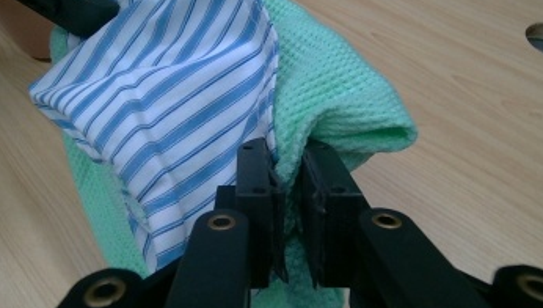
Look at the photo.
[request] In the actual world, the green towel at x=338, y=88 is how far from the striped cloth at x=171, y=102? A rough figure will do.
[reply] about 50 mm
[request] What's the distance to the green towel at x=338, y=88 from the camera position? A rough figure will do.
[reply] about 94 mm
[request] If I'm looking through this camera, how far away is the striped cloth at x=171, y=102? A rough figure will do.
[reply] about 104 mm
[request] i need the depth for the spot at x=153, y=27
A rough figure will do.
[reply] about 125 mm
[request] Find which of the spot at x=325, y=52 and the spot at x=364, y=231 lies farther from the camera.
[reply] the spot at x=325, y=52
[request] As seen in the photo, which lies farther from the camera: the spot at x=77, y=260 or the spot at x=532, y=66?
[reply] the spot at x=532, y=66
